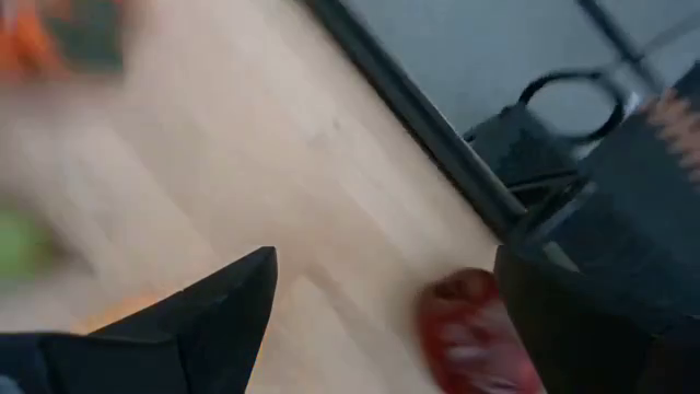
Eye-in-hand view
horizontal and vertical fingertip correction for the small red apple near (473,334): 0.06 meters right and 0.10 meters down
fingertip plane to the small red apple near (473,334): 0.08 meters
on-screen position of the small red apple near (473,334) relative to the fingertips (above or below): below
